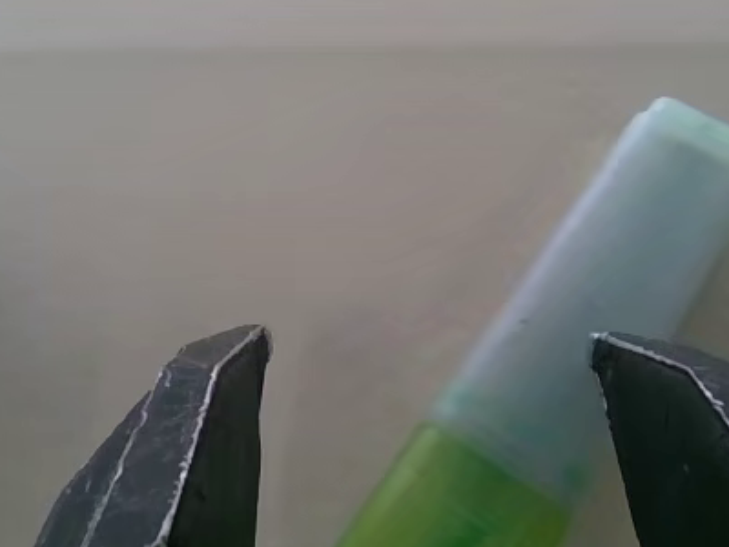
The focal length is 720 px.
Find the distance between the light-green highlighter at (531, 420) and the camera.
roughly 4.0 in
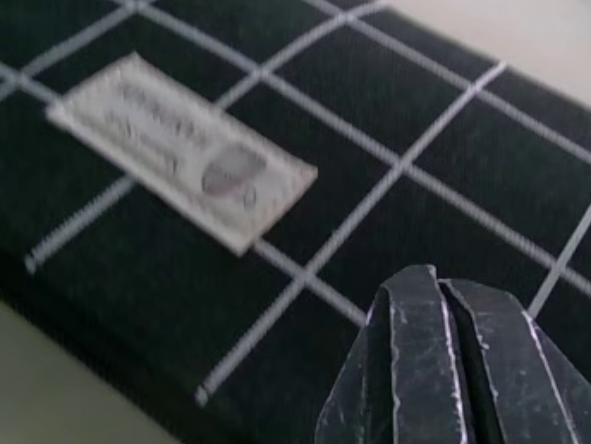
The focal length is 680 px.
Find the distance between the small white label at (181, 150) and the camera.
roughly 5.9 in
